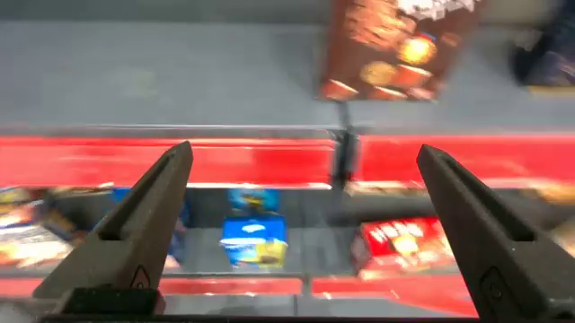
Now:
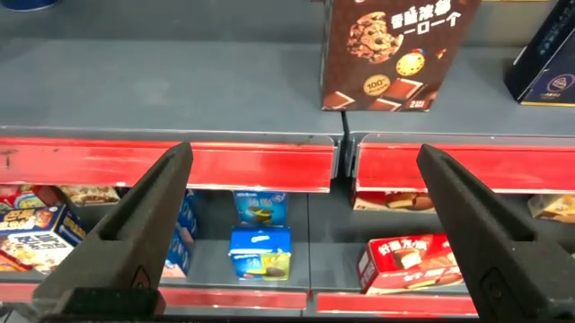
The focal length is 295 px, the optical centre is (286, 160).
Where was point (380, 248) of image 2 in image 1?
[374, 234]
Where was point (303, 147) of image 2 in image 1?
[301, 142]
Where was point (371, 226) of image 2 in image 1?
[365, 210]
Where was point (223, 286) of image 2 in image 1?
[217, 275]
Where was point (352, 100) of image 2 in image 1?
[356, 92]
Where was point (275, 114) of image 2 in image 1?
[270, 105]
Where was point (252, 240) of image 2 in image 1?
[246, 229]
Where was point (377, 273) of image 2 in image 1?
[370, 256]
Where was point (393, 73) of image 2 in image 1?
[397, 60]
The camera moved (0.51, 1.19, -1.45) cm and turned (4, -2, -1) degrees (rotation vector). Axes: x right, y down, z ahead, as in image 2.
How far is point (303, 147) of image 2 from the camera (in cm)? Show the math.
Match in image 1: (301, 142)
Lens distortion: small
Corrected for the turn = (301, 142) rotated by (-4, 2, 1) degrees = (311, 163)
Shift in y = 163 - 147 = 16 px
Pixels from centre = 163 - 160 = 3 px
Depth = (focal length * move down - pixels from centre * move ahead) / shift = (295 * 1.19 - 3 * (-1.45)) / 16 = (351.05 - (-4.35)) / 16 = 355.4 / 16 = 22.2 cm
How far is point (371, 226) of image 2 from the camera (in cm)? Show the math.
Match in image 1: (365, 210)
Lens distortion: small
Corrected for the turn = (365, 210) rotated by (-4, 2, 1) degrees = (376, 234)
Shift in y = 234 - 226 = 8 px, too small to triangulate
Depth by eye: about 62.4 cm
